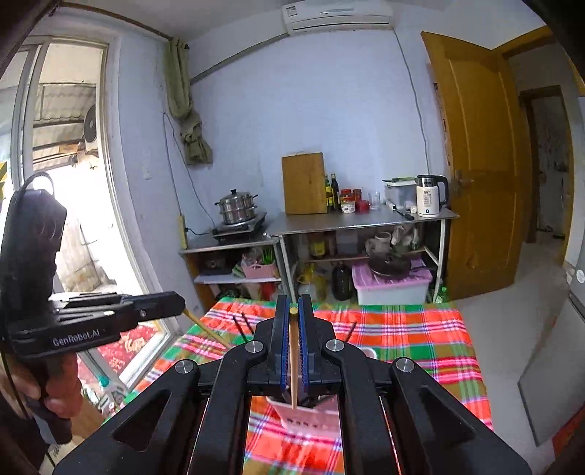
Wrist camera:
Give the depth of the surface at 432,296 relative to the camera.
135.1 centimeters.
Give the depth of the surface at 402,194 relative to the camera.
132.6 centimeters.
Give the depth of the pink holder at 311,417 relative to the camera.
25.3 centimeters.
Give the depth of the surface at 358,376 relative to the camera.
6.1 centimeters.
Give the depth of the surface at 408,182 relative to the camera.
125.5 centimeters.
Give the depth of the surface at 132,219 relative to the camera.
110.2 centimeters.
